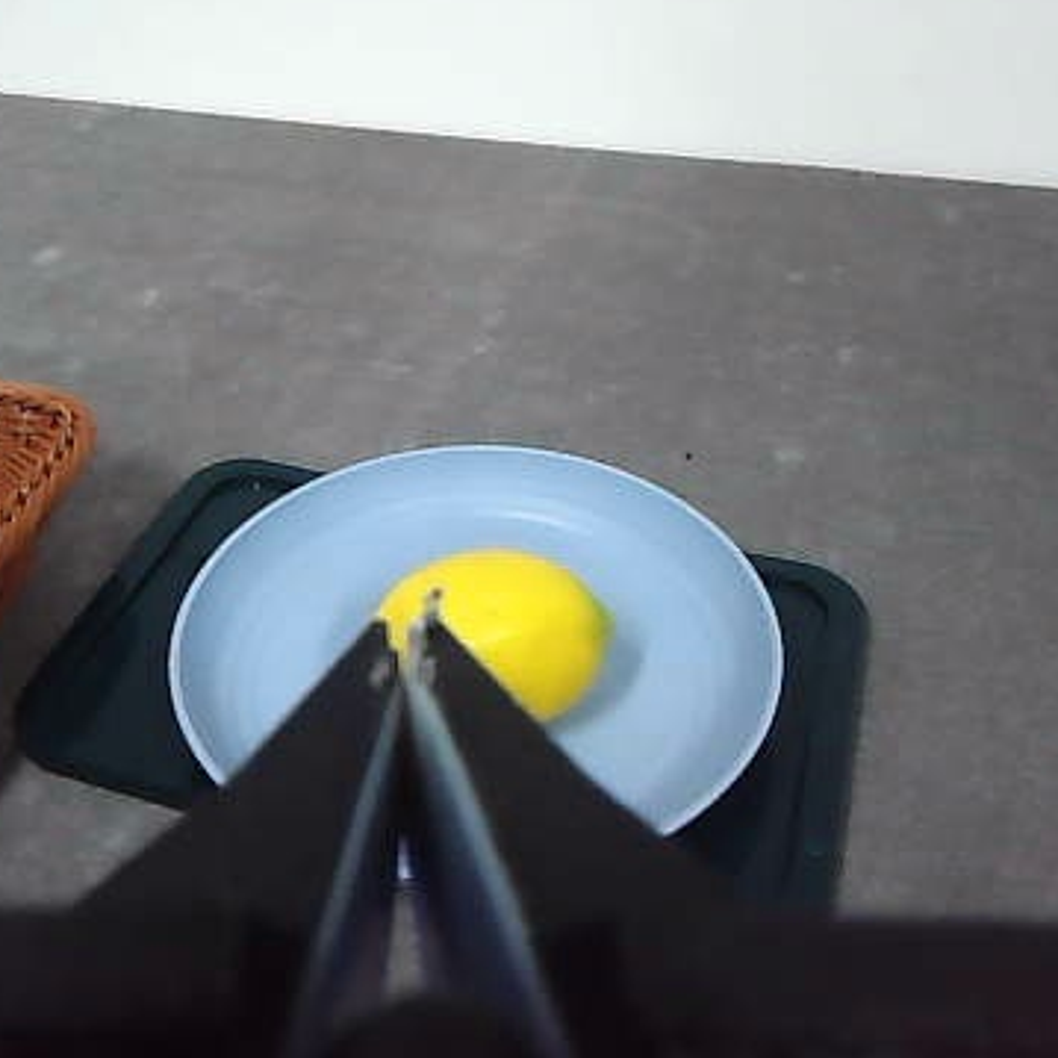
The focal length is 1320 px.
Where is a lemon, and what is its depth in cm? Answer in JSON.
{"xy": [514, 608], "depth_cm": 40.6}
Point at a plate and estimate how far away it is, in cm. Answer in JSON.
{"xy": [670, 720], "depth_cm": 42.9}
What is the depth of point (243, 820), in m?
0.089
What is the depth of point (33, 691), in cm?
45.4
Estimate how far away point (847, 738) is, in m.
0.424
